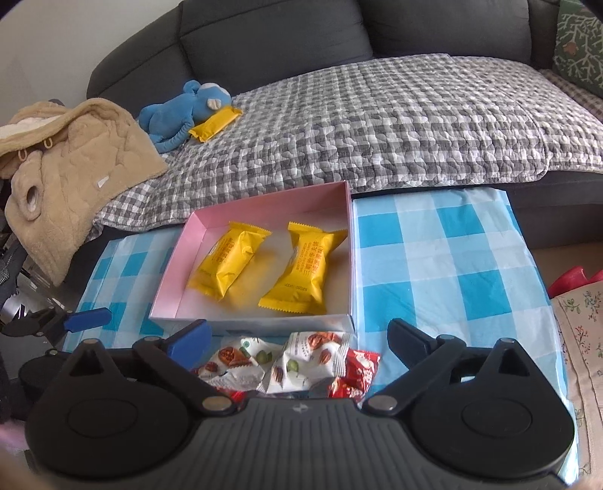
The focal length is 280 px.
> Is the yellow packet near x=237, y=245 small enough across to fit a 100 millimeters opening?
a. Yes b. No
a
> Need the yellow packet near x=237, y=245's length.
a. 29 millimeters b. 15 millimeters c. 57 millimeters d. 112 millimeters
d
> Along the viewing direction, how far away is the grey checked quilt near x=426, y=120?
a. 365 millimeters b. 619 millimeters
a
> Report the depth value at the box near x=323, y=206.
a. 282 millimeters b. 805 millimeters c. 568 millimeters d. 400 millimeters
d
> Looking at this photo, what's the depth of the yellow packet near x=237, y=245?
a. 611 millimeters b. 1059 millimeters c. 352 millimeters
c
